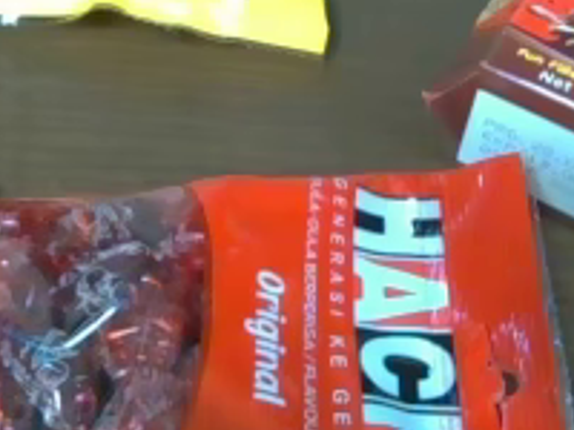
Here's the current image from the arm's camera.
how far away is pixel 443,193 from the camera in this shot
Maybe 22.4 cm.
how far away is pixel 535,379 from pixel 386,230
I get 4.7 cm.
Estimate the real-world distance between pixel 136,204 and pixel 566,216.
~11.5 cm
Please tell me the depth of pixel 566,216 as seen from the camera.
Its depth is about 24.8 cm.
Could you figure out which of pixel 136,204 and pixel 196,130 is farther away?
Probably pixel 196,130.
For this image, determine the depth of pixel 535,379.
Roughly 19.7 cm from the viewpoint.
Checking: how far is pixel 268,204 from my camera right now?
The camera is 21.1 cm from pixel 268,204.
